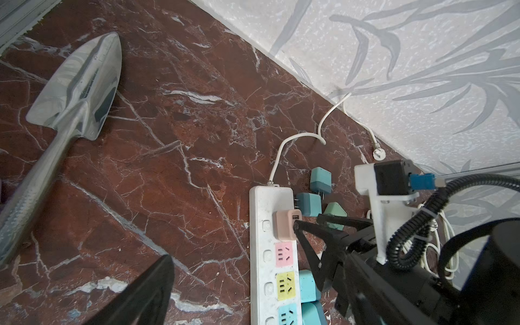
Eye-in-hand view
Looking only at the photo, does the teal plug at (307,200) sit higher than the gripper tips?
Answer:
Yes.
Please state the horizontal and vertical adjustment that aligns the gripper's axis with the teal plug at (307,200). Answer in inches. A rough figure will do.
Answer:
Go 4 inches to the right and 5 inches down.
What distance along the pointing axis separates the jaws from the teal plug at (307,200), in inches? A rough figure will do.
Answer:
I'd say 9 inches.
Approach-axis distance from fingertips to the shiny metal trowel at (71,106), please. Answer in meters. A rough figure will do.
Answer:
0.17 meters in the pointing direction.
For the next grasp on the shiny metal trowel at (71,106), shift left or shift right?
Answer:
My answer: left.
